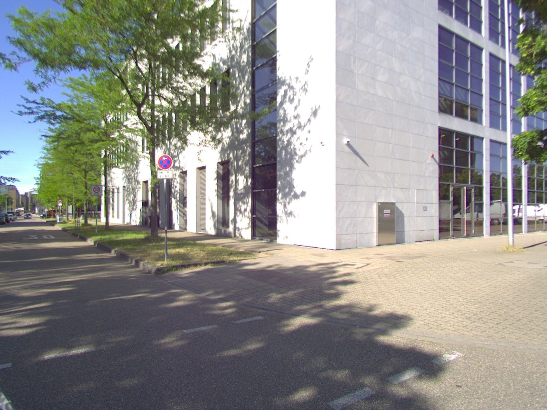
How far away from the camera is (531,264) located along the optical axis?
8932 millimetres

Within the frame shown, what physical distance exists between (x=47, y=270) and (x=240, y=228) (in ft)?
32.3

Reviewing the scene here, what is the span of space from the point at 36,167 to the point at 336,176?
5075 cm

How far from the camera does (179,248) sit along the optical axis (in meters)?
12.9

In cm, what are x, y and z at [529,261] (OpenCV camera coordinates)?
(653, 142, 931)

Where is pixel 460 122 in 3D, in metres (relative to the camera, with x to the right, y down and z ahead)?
(9.27, -4.02, 17.80)

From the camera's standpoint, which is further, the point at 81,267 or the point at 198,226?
the point at 198,226

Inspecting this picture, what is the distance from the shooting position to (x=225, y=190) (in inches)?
791

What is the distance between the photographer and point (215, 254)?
1114cm

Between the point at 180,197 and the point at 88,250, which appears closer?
the point at 88,250

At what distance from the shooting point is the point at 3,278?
25.1 feet

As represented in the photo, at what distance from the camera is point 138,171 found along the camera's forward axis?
3355 centimetres

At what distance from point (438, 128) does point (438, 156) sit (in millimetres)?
1269

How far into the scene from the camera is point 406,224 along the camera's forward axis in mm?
14936

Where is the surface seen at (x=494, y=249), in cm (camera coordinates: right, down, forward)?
(761, 151, 1243)

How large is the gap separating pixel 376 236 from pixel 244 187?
6852 millimetres

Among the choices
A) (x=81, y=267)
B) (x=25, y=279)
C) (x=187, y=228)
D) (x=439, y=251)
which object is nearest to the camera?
(x=25, y=279)

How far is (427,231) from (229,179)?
9898 millimetres

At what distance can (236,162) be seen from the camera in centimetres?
1804

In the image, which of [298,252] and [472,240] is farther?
[472,240]

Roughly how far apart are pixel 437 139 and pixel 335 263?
400 inches

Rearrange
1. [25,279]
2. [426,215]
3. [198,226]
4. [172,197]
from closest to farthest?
[25,279] → [426,215] → [198,226] → [172,197]

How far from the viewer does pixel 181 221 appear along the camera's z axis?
80.7ft
